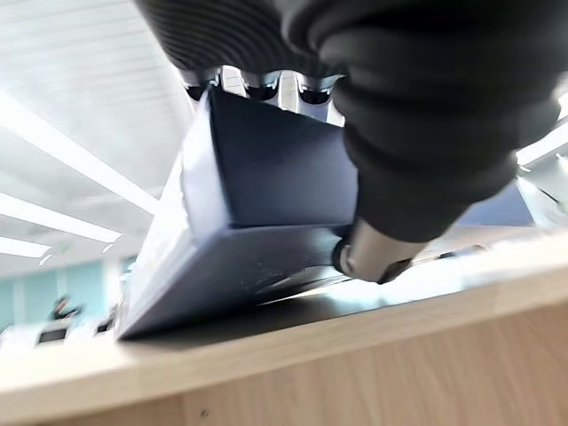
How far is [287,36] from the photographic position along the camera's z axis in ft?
0.210

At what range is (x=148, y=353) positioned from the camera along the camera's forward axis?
0.120 m

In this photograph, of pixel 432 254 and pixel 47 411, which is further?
pixel 432 254

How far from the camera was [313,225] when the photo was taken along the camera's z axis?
8.2 cm

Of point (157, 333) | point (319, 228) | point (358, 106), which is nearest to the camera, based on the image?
point (358, 106)

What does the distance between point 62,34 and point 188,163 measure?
2302mm

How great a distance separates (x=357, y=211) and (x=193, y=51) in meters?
0.069

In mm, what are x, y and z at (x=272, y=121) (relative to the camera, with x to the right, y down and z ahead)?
(-6, -36, 94)

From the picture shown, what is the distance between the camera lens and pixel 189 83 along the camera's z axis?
0.110 m

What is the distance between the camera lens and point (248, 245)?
3.16 inches

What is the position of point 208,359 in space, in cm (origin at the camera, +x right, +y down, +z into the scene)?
(-3.4, 5.4, 11.4)

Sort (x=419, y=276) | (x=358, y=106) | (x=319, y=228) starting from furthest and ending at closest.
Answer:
(x=419, y=276) > (x=319, y=228) > (x=358, y=106)

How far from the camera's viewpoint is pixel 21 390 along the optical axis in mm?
106

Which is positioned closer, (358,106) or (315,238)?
(358,106)

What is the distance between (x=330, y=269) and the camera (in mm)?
143

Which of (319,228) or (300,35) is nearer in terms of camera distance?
(300,35)

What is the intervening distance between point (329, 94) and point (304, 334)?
0.352 ft

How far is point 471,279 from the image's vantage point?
0.451 ft

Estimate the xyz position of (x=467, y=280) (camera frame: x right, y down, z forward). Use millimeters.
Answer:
(87, 25, 136)

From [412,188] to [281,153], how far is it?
4.2 centimetres

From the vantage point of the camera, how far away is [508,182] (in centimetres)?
6.2

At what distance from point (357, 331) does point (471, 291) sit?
5.5cm

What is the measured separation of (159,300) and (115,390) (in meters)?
0.042
